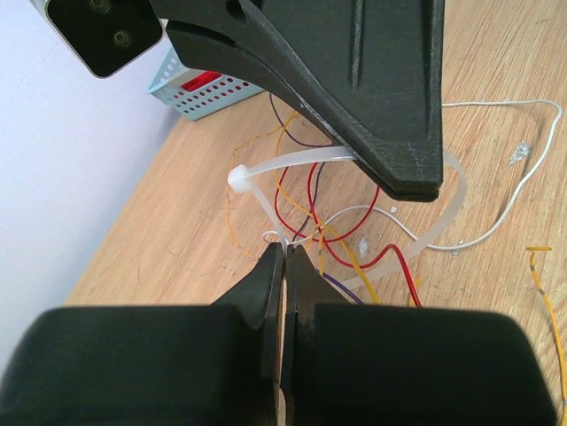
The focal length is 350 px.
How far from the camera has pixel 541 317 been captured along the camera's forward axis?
0.558 feet

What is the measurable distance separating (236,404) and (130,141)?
646 millimetres

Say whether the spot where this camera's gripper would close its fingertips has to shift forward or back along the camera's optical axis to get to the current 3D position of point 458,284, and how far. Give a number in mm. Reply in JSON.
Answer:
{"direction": "forward", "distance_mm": 52}

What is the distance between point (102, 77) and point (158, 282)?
0.28m

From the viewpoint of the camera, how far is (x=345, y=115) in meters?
0.10

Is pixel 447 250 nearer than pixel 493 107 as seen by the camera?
Yes

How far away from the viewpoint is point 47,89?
51.0 centimetres

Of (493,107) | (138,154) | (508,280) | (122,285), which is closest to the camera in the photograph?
(508,280)

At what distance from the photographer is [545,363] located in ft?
0.53

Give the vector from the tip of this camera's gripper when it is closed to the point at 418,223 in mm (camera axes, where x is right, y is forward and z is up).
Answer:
(98, 86, 12)

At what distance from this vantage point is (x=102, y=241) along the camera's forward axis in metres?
0.55

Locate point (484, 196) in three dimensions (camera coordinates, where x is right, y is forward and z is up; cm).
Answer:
(12.6, 21.6, 1.1)

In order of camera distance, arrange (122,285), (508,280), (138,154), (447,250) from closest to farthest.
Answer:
(508,280), (447,250), (122,285), (138,154)

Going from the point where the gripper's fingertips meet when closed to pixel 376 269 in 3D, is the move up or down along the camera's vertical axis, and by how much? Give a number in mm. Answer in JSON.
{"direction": "down", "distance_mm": 20}

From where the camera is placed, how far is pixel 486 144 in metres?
0.23

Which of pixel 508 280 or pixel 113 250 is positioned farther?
pixel 113 250

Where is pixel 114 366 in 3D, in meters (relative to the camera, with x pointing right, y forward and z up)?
(-0.015, 0.031, -0.014)

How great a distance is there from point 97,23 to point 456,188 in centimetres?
22.0

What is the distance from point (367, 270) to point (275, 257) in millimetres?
137

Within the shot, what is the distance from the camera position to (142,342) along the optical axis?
0.03 metres

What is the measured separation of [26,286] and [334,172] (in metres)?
0.51

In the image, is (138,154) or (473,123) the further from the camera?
(138,154)

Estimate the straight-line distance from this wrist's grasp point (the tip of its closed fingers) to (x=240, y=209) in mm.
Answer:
223

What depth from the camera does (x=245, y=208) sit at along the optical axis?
36.4 centimetres

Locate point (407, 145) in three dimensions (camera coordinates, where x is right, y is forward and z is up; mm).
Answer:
(33, 91, 18)

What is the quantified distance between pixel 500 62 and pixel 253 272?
0.26 m

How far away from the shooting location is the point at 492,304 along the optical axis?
186mm
